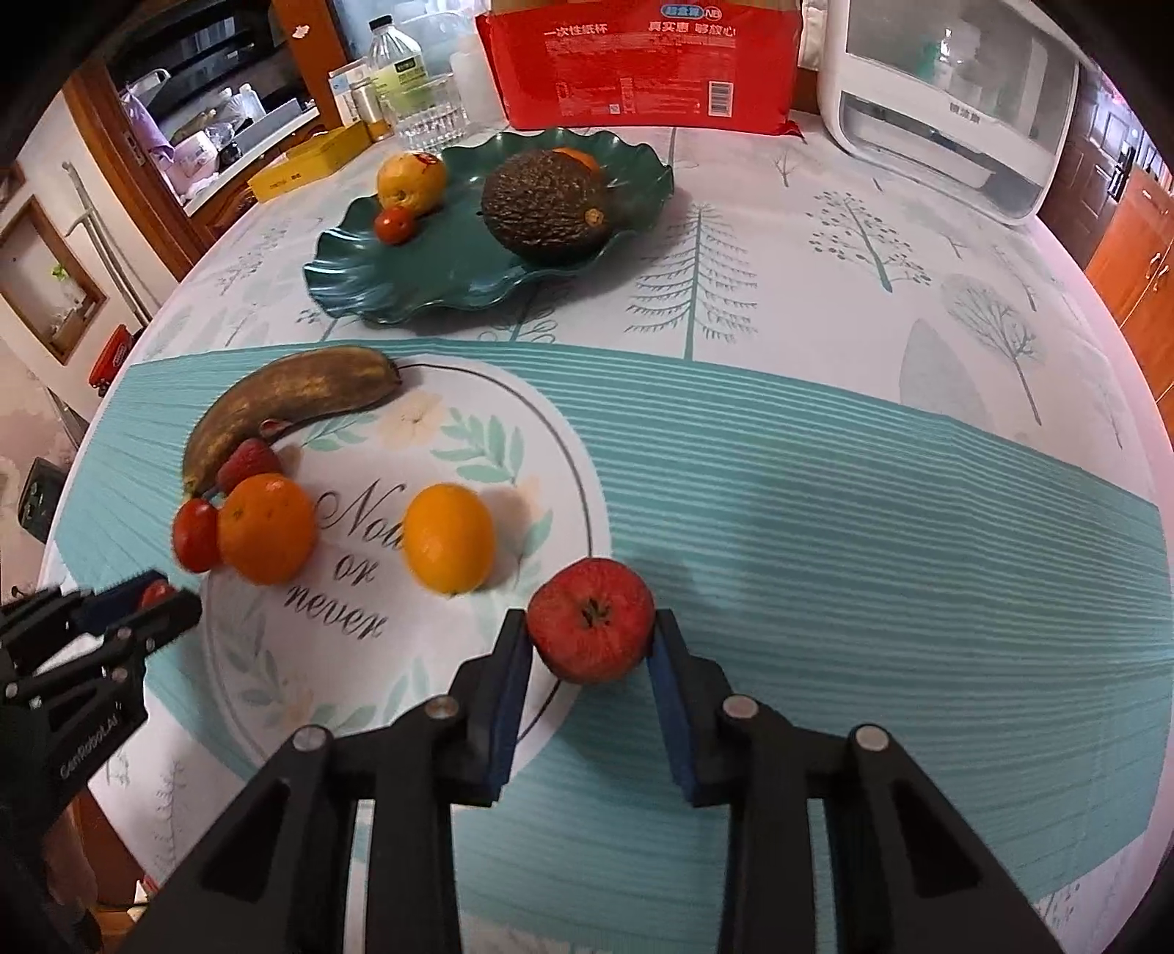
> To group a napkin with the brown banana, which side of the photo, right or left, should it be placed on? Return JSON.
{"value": "left"}
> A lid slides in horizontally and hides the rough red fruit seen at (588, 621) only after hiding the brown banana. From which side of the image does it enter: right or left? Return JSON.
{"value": "left"}
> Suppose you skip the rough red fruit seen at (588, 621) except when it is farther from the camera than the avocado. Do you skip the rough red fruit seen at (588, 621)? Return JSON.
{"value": "yes"}
